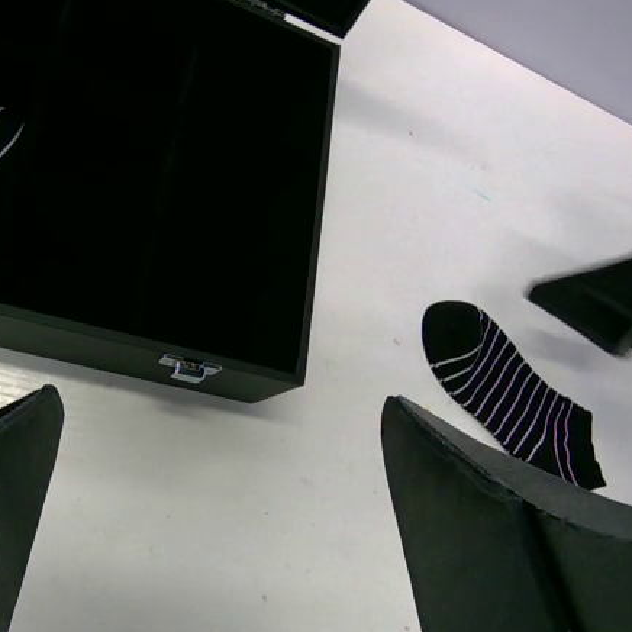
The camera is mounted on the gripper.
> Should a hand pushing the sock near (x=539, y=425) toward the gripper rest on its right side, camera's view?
Yes.
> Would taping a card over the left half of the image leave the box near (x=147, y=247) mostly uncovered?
No.
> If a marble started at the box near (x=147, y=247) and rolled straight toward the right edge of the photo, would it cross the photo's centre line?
Yes.
